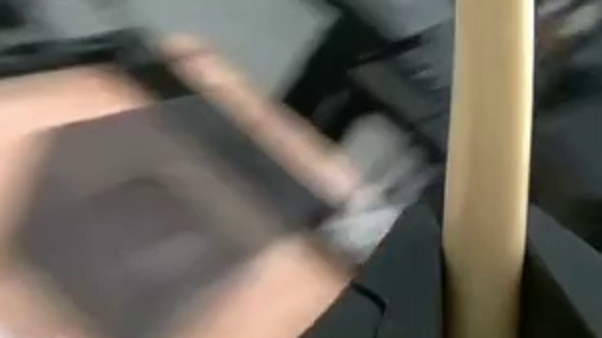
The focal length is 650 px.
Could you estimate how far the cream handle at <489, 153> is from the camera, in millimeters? 80 mm.
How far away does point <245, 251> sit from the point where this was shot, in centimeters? 53.7 cm.
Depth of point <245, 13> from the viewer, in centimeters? 341.4 cm.
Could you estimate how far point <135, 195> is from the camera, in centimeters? 55.9 cm.
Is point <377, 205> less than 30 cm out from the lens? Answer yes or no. No.
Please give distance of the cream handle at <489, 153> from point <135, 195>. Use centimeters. 50.4 cm.
